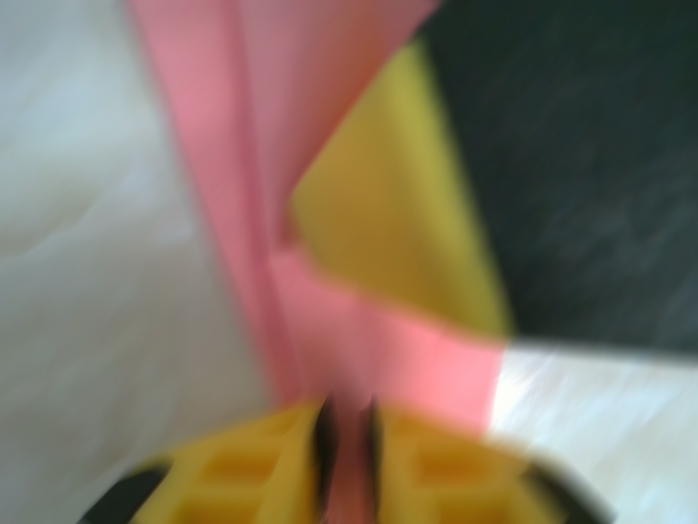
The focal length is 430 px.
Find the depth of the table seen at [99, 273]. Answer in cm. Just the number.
8.1
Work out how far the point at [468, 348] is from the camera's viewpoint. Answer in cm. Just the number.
10.2
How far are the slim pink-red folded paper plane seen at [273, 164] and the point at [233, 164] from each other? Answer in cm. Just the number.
0.8
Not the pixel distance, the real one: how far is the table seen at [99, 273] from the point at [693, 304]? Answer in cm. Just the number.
8.9
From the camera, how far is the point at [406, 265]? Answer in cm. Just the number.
5.5
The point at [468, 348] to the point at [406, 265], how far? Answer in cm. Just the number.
5.5
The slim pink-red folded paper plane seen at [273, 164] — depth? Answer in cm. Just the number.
8.9
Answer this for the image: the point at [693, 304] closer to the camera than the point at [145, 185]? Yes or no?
Yes.
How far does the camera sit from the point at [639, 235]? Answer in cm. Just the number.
3.7
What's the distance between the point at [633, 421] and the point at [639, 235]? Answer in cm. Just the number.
10.8
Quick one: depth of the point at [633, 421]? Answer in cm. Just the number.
11.8
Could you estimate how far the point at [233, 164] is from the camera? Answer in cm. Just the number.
8.7
